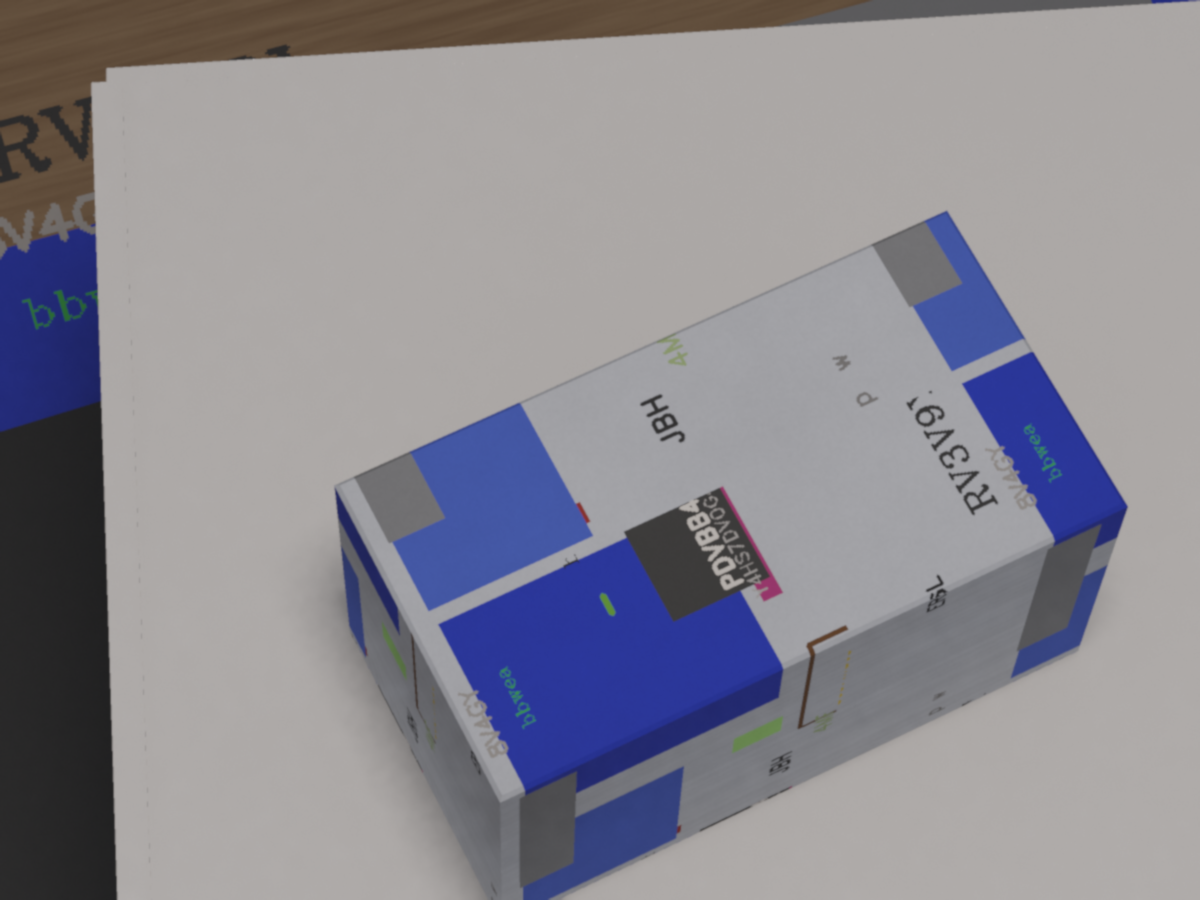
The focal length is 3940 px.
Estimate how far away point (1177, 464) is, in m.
0.776
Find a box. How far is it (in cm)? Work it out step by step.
Pixel: (725, 562)
Edge pixels: (394, 717), (1061, 398)
Apparent size = sqrt((1061 - 394)^2 + (717 - 398)^2) = 739 px
Real size ≈ 13.9 cm
Distance from the camera = focal length * real size / apparent size = 3940 * 13.9 / 739 = 74.1 cm
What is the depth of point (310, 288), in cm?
78.8
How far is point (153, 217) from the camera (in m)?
0.795
